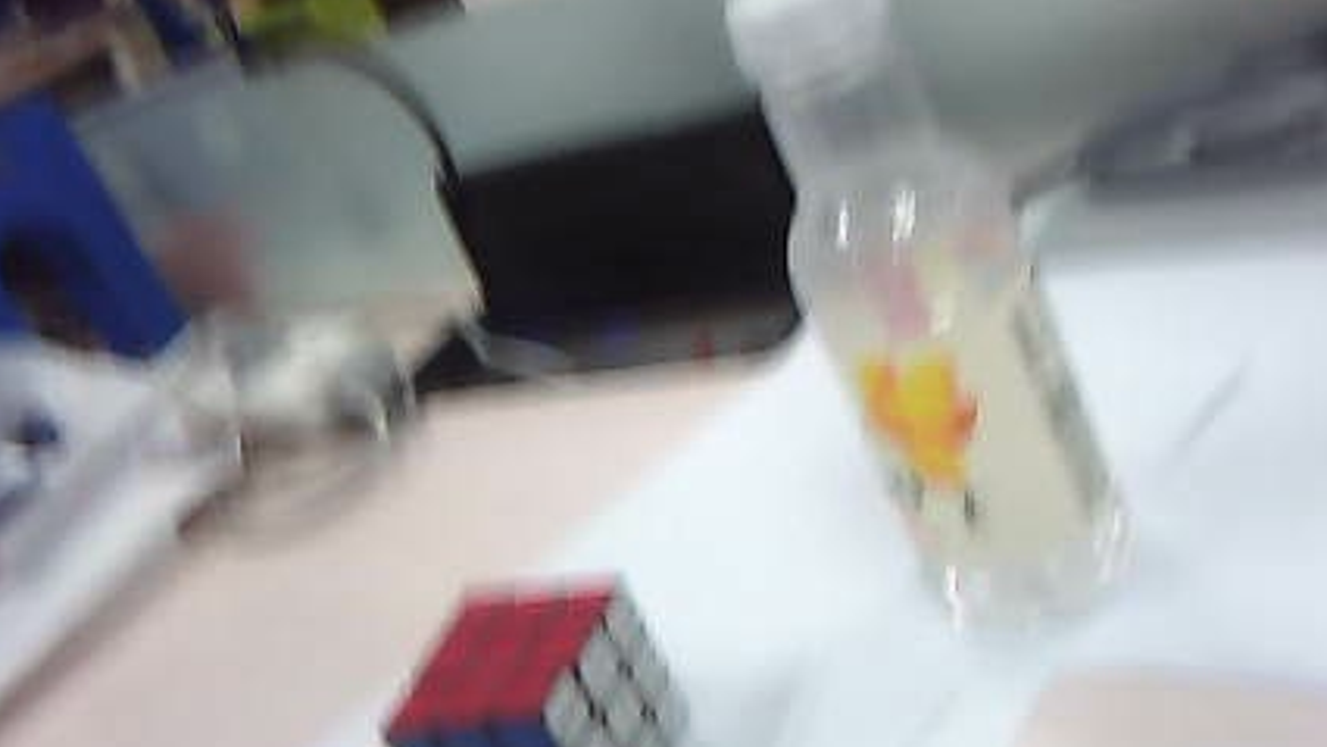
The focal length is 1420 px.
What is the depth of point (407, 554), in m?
0.618
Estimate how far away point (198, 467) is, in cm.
71.6
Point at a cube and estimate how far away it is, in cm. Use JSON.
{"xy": [535, 726], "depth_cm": 38.2}
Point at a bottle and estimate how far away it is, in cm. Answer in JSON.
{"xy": [910, 267], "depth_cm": 36.7}
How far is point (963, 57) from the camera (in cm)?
68.8
